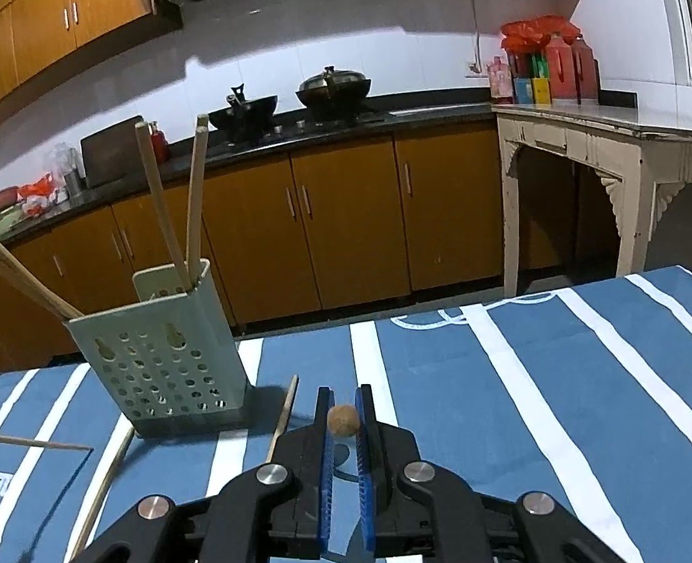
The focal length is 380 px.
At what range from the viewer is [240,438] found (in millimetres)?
315

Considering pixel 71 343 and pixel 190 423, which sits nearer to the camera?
pixel 190 423

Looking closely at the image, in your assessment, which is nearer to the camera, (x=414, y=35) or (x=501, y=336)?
(x=501, y=336)

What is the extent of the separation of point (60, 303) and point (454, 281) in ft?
5.037

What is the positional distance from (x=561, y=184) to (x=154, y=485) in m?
1.704

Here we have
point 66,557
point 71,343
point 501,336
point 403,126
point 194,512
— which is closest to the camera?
point 194,512

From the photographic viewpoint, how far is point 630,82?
1246mm

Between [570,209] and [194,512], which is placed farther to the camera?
[570,209]

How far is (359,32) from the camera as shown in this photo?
162.6 cm

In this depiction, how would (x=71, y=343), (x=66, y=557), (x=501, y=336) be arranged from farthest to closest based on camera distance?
(x=71, y=343)
(x=501, y=336)
(x=66, y=557)

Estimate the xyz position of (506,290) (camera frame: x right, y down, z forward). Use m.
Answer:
(0.688, 0.032, 1.552)

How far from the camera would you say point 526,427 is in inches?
10.77

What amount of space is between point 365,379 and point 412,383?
0.047m

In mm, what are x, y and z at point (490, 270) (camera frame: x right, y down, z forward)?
(629, -53, 1598)

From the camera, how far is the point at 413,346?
398mm

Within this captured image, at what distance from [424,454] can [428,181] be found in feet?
4.173

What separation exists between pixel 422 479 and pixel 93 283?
1.836 m

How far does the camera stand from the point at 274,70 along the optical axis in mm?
1687

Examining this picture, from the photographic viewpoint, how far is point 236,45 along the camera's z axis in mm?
1612

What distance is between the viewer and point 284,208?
4.668 feet

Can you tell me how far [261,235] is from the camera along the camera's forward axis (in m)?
1.464

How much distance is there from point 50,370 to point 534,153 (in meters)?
1.648

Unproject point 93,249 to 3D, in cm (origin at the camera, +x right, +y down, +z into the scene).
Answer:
(-109.9, -15.3, 141.9)
